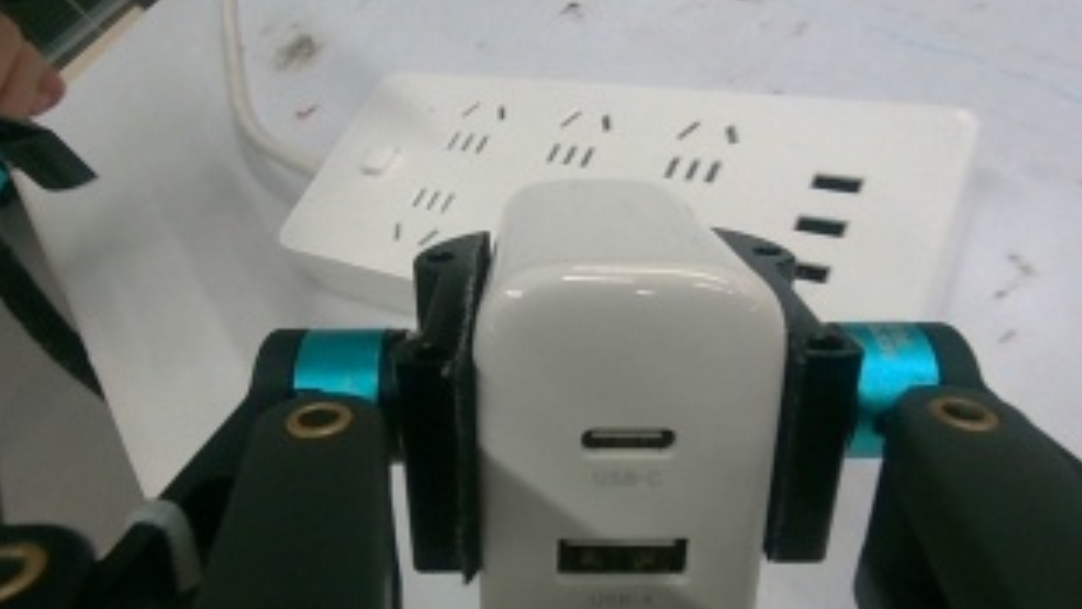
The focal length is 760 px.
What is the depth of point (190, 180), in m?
0.38
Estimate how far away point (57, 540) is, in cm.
6.0
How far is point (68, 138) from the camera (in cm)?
45.5
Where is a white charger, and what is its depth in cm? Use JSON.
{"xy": [632, 341], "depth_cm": 8.1}
